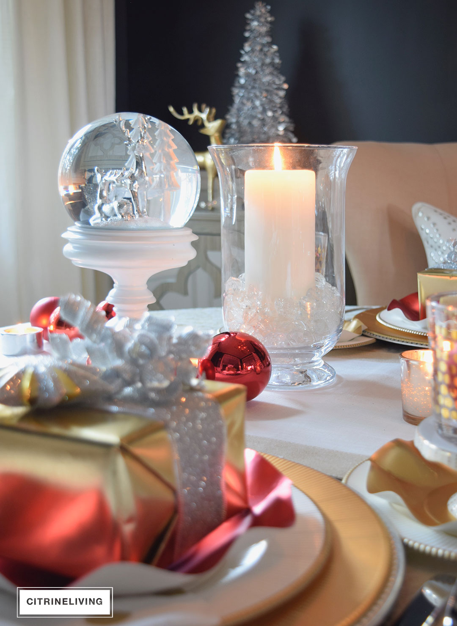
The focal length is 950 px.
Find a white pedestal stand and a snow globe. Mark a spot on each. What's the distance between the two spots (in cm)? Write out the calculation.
White pedestal stand: pixel (128, 259), depth ≈ 107.1 cm
Snow globe: pixel (128, 203), depth ≈ 113.5 cm
Gap across the image ≈ 7.2 cm
Depth gap = 113.5 - 107.1 = 6.4 cm
Straight-line distance = sqrt(gap across the image^2 + depth gap^2) = sqrt(7.2^2 + 6.4^2) = 9.6 cm
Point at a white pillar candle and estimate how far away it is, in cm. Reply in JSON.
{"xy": [279, 229], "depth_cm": 102.4}
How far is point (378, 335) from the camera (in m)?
1.20
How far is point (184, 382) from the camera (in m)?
0.70
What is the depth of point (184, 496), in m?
0.68
